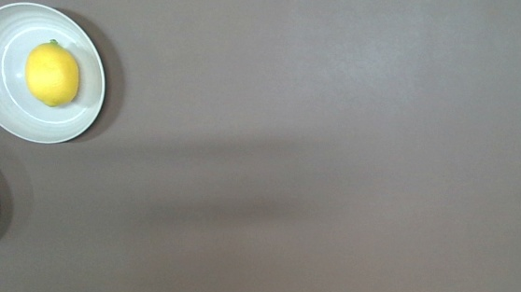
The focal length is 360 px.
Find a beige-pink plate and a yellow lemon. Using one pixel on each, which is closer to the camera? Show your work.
Beige-pink plate: pixel (18, 118), depth ≈ 54.9 cm
Yellow lemon: pixel (51, 73), depth ≈ 47.9 cm
Compare the depths: 47.9 < 54.9
Closer to the camera: yellow lemon
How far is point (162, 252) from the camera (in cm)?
60.3
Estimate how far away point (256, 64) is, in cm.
53.6
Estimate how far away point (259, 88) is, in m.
0.54
